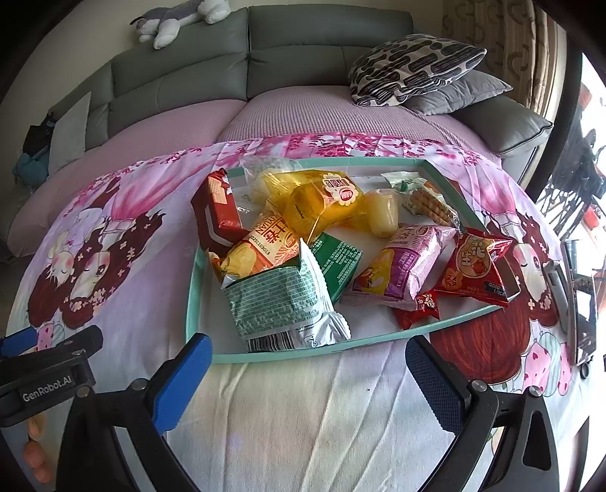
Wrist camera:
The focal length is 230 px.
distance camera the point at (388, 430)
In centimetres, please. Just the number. 12.7
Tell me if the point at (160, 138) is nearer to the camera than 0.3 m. no
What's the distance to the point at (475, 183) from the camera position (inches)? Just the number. 11.9
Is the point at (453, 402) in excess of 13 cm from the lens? no
